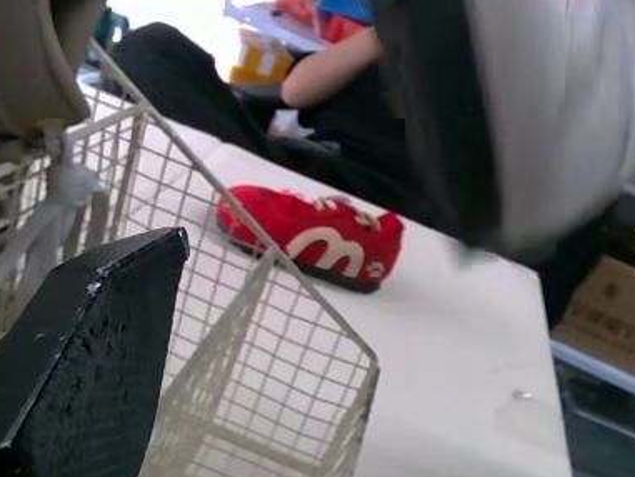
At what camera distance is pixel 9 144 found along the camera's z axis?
0.192 meters

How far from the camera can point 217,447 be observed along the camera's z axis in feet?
1.245

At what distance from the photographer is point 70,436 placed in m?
0.067

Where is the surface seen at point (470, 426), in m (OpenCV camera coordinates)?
(0.109, 0.131, 0.465)

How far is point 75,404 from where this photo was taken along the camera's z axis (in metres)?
0.067

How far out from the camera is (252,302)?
1.014 ft

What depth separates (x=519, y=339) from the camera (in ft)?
1.970

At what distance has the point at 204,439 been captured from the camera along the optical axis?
375mm

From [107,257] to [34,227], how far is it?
13.8 centimetres

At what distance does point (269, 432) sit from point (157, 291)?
1.064 feet

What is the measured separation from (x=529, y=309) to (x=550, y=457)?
216 mm

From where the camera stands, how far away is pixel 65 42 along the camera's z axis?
7.51 inches

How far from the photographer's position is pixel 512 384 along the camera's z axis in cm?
53.0

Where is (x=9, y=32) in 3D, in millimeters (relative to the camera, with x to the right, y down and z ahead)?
(-78, -52, 166)

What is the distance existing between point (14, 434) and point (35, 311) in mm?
16

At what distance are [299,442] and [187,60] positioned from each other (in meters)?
0.612

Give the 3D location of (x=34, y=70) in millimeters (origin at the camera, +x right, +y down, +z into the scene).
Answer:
(-75, -45, 175)
